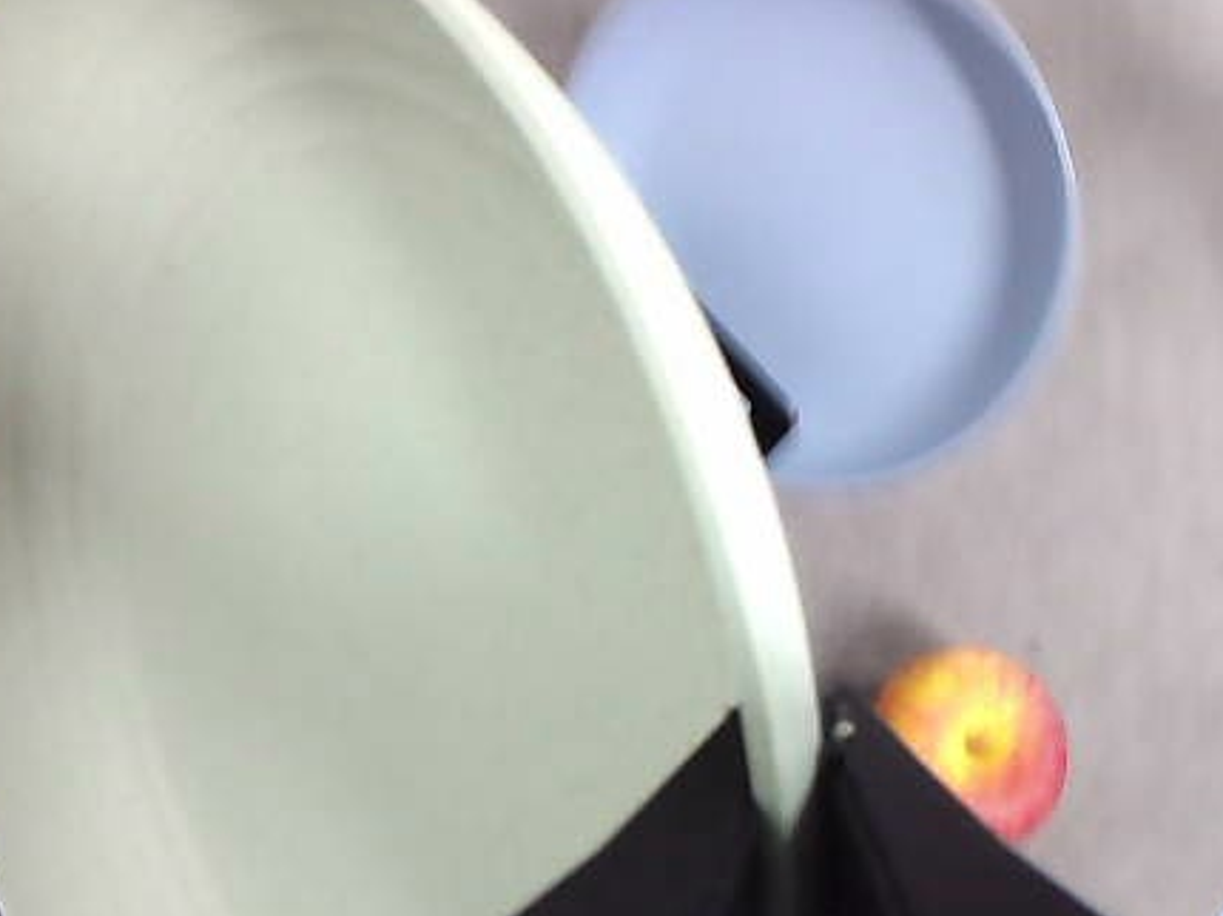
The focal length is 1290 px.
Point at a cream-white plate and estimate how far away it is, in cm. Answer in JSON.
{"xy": [354, 547], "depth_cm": 18.8}
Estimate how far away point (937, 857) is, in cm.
9.4
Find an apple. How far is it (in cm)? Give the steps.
Location: (979, 718)
Endpoints: (919, 658), (1056, 795)
Apparent size = √((1056 - 919)² + (795 - 658)²) = 194 px
Actual size ≈ 6.8 cm
Distance = focal length · actual size / apparent size = 1290 · 6.8 / 194 = 45.2 cm
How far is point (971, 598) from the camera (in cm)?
54.4
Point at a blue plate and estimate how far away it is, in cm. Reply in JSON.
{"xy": [831, 126], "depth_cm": 45.4}
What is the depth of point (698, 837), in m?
0.097
